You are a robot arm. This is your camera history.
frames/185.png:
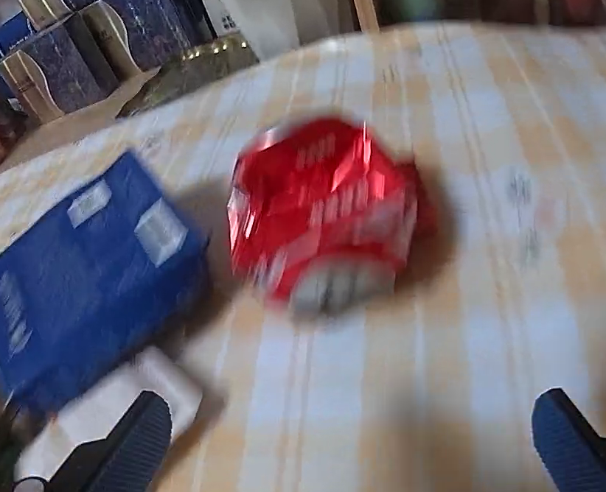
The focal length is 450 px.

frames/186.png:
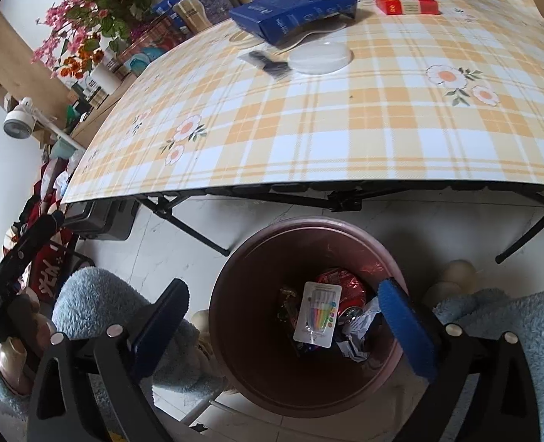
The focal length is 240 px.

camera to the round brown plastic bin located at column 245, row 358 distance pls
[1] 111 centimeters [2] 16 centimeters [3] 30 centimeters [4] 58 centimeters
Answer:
[3] 30 centimeters
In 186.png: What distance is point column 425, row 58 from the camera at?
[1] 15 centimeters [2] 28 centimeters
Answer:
[1] 15 centimeters
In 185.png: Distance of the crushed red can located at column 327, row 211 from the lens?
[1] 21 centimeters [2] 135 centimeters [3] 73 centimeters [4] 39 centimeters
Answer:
[1] 21 centimeters
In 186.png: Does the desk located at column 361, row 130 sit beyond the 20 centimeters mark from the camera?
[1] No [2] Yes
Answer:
[1] No
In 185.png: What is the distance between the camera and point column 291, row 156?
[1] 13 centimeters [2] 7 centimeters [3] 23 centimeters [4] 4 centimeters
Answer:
[3] 23 centimeters
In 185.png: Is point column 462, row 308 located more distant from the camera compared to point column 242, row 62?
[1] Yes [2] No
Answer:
[2] No
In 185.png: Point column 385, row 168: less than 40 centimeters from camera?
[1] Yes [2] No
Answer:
[1] Yes
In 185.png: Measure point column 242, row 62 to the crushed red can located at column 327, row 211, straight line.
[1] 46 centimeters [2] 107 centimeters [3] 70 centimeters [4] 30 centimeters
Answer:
[1] 46 centimeters
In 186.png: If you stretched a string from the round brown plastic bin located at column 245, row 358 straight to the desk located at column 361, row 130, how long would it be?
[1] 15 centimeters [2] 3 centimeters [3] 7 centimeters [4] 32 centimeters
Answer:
[4] 32 centimeters
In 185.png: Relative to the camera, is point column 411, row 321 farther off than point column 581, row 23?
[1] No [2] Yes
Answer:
[1] No
